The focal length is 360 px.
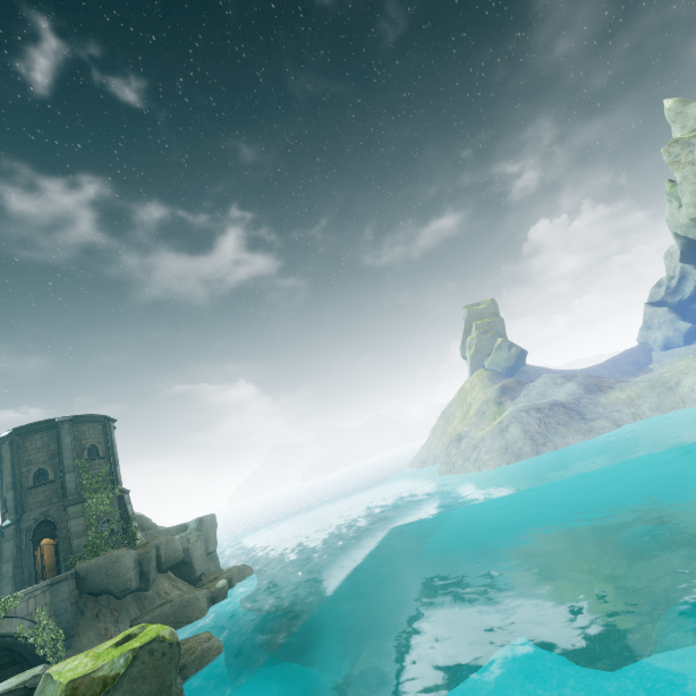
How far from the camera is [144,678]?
33.3 feet

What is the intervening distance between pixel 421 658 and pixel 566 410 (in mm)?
27139

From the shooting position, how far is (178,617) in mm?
21119

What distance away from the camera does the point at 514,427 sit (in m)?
38.0

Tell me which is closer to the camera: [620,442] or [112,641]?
[112,641]

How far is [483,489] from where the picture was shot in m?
34.1

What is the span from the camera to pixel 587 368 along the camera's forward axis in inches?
2430

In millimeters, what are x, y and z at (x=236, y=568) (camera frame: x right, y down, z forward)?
(-8348, 16587, 27356)

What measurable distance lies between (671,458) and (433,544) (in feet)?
63.3

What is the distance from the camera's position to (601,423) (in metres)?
34.7

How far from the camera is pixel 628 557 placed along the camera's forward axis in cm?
2048

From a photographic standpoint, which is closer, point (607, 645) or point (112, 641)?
point (112, 641)

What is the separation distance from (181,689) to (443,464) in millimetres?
36604

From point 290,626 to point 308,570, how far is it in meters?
26.4

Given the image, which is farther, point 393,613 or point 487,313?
point 487,313

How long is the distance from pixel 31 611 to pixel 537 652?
2193 cm

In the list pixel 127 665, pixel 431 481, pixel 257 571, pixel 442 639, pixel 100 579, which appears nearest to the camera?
pixel 127 665

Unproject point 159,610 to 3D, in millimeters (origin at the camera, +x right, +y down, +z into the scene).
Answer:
(-10826, 15116, 21004)

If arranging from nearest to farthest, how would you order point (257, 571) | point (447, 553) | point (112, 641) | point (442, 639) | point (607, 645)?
1. point (112, 641)
2. point (607, 645)
3. point (442, 639)
4. point (447, 553)
5. point (257, 571)

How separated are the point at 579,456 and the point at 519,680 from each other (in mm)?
28077

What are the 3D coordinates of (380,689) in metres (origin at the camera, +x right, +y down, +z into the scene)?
(1.81, 18.94, 20.10)

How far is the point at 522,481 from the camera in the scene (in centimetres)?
3258

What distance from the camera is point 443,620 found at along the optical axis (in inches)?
1047
